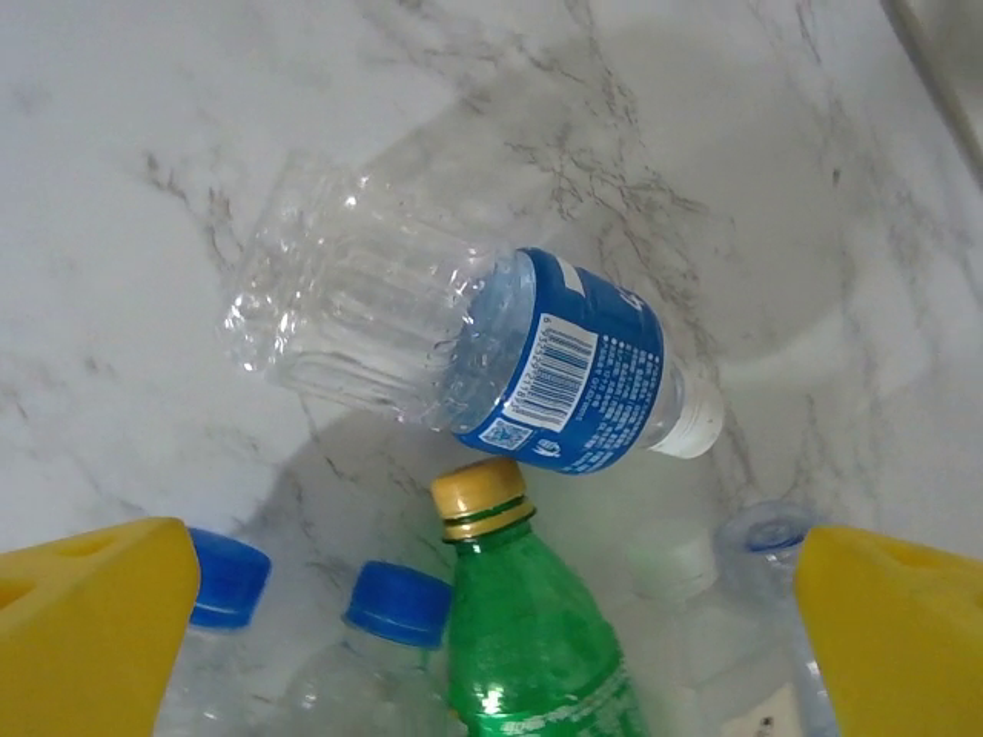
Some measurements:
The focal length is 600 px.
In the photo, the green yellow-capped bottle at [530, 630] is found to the right of the gripper.
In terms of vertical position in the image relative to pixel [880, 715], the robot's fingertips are further up.
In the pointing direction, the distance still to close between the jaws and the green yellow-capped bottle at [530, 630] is 4.7 cm.
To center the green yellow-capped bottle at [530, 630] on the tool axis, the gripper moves 1.0 cm right and 8.1 cm down.
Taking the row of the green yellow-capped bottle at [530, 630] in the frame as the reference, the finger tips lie above it.
